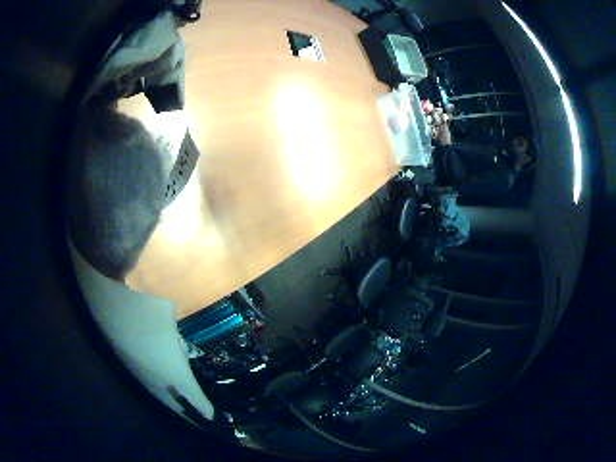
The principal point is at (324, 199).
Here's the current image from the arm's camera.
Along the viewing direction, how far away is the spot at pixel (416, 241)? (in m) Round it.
Maybe 1.6 m.

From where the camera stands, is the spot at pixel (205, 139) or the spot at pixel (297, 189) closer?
The closer one is the spot at pixel (205, 139).

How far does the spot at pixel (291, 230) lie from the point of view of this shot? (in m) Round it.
Estimated at 0.4 m.

